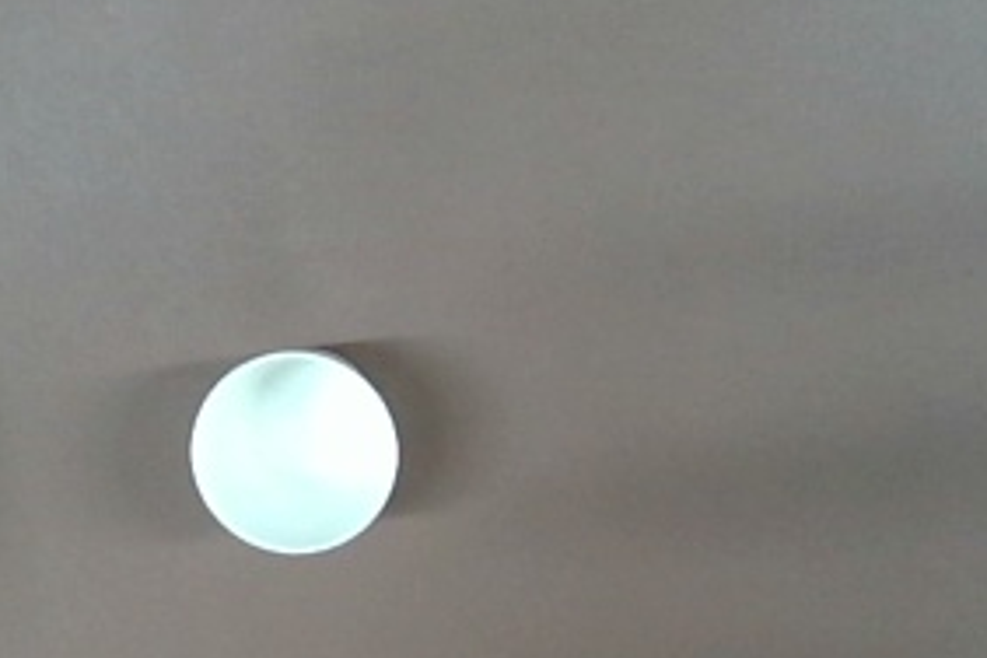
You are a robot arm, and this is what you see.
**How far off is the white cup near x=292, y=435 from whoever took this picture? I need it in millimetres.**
approximately 531mm

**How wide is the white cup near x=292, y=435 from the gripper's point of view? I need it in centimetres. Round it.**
approximately 8cm

